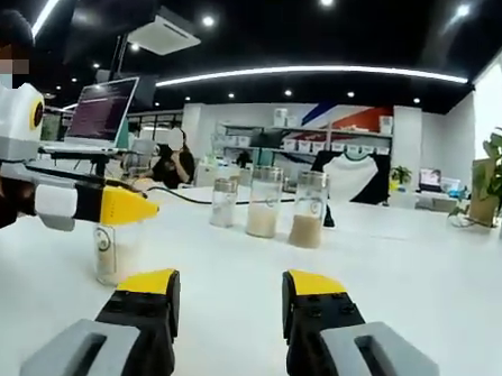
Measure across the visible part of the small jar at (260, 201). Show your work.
Physical size ≈ 5.2 cm
Edge pixels: (249, 200), (279, 203)
Size in pixels = sqrt((279 - 249)^2 + (203 - 200)^2) = 30 px
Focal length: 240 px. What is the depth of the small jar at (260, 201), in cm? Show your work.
Depth = focal length * physical size / size in pixels = 240 * 5.2 / 30 = 41.6 cm
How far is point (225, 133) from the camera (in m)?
5.740
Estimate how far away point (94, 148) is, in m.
0.580
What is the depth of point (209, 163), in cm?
407.0
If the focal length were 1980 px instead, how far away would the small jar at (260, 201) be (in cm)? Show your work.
Depth = focal length * physical size / size in pixels = 1980 * 5.2 / 30 = 343.2 cm
